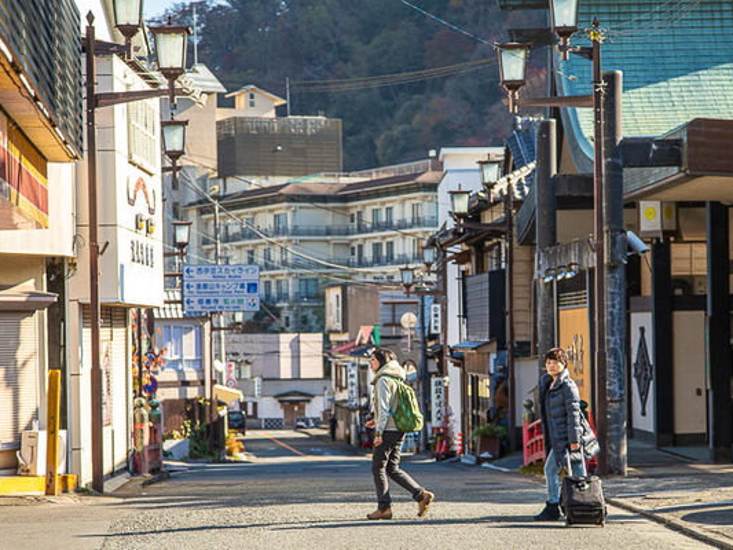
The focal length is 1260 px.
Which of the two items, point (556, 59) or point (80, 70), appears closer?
point (80, 70)

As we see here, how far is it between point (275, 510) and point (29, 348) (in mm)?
6815

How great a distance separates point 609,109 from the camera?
18.2 metres

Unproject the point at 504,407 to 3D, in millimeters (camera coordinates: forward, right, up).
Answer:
(32951, 3597, -3471)

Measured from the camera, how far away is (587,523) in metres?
12.4

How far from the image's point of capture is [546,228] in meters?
23.1

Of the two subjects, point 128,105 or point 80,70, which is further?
point 128,105

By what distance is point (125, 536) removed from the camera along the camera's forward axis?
12278 mm

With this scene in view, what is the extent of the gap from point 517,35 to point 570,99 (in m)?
5.93

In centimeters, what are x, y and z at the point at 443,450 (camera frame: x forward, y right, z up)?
(4087, 250, -568)

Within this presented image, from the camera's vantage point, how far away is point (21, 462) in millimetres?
18592

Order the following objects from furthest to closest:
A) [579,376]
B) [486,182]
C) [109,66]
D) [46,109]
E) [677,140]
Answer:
[486,182] → [579,376] → [109,66] → [677,140] → [46,109]

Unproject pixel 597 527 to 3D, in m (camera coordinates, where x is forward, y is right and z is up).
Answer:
(12.37, 2.27, -2.48)

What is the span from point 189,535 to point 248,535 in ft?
2.02

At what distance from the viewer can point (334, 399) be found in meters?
77.2

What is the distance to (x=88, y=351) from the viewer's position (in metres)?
22.2

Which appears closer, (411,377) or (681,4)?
(681,4)

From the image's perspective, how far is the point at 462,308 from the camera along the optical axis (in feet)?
138

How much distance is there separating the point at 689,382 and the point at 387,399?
1395cm

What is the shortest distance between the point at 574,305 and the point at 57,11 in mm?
14197

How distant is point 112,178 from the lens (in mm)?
21864

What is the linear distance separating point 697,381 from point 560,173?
201 inches

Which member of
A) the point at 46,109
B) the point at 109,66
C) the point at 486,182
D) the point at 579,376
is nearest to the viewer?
the point at 46,109
